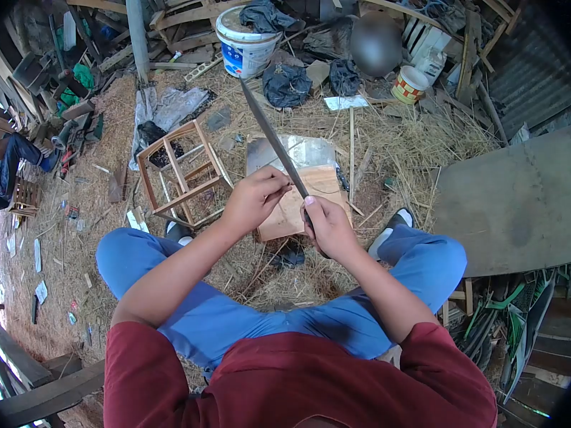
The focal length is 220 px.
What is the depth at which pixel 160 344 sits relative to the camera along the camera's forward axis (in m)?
0.237

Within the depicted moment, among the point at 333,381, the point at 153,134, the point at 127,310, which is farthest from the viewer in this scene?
the point at 153,134

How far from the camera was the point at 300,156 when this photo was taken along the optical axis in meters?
0.724

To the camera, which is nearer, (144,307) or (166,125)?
(144,307)

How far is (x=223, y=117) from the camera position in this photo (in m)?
0.937

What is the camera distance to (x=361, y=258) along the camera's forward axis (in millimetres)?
339

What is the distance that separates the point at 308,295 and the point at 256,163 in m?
0.543

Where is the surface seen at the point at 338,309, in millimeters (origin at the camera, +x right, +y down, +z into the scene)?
(126, 222, 468)

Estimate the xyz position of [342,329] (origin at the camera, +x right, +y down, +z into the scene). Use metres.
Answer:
(0.125, 0.248, 0.414)

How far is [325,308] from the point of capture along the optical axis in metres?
0.493

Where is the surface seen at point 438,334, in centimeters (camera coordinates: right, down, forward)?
(25.8, 19.8, 25.8)

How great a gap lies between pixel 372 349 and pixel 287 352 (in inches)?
8.95

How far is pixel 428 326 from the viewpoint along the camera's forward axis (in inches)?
11.36

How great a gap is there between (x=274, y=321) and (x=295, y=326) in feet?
0.174

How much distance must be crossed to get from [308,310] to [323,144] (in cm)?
55.2

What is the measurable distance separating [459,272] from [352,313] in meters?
0.271

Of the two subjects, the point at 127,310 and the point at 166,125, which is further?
the point at 166,125

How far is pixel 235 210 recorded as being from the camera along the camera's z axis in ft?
1.156

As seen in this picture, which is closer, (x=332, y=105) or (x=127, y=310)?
(x=127, y=310)

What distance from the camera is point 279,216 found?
646mm

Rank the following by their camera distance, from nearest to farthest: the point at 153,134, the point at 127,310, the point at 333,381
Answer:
the point at 333,381 < the point at 127,310 < the point at 153,134

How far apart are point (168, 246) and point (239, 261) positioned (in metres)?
0.362

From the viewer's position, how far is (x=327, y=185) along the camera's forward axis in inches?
27.43
